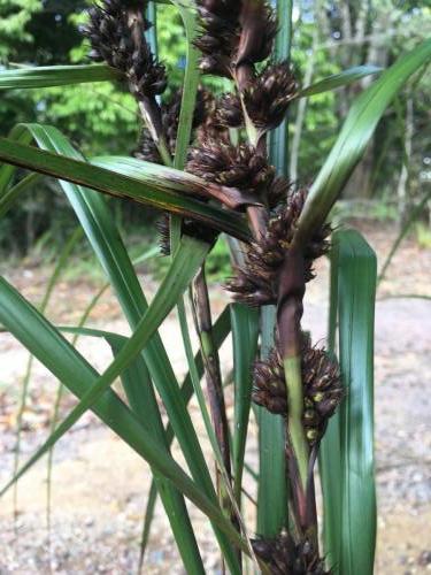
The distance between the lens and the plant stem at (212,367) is 459 millimeters.
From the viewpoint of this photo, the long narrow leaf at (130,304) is 422 millimeters away.
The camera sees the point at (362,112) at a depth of 361 millimeters.
